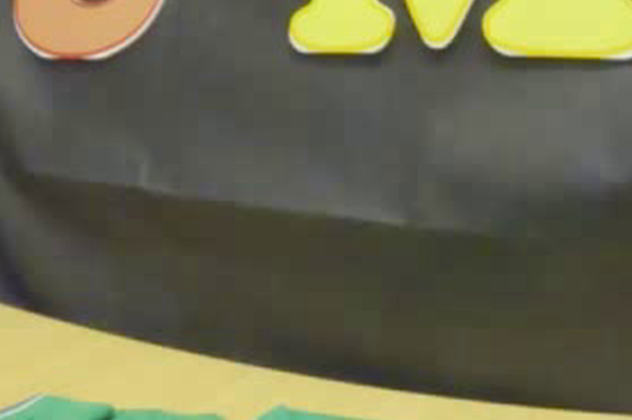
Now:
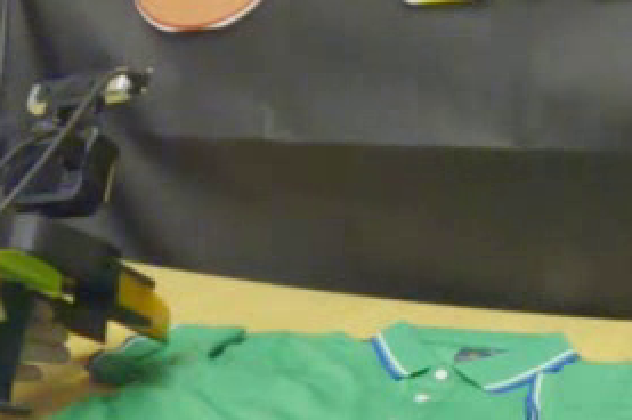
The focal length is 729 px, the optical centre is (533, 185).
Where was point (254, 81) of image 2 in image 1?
[132, 122]
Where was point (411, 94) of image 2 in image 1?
[297, 153]
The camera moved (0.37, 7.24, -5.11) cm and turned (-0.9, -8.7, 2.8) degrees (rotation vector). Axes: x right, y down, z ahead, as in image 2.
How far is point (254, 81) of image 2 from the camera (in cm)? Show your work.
In image 1: (132, 122)
Lens distortion: too large to triangulate
Depth by eye ≈ 82.6 cm
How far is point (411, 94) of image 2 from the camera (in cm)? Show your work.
In image 1: (297, 153)
Lens distortion: too large to triangulate
Depth by eye ≈ 76.4 cm
